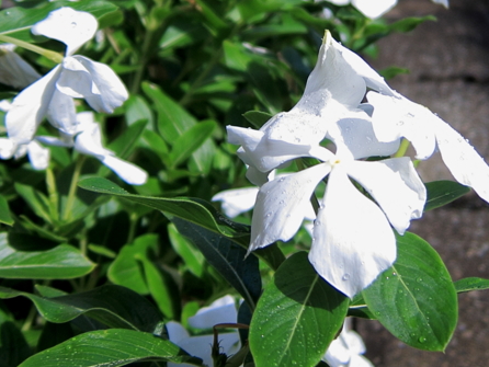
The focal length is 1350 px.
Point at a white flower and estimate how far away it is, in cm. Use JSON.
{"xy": [343, 165], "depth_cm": 28.4}
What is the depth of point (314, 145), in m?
0.284
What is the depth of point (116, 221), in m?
0.360
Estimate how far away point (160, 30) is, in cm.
39.0
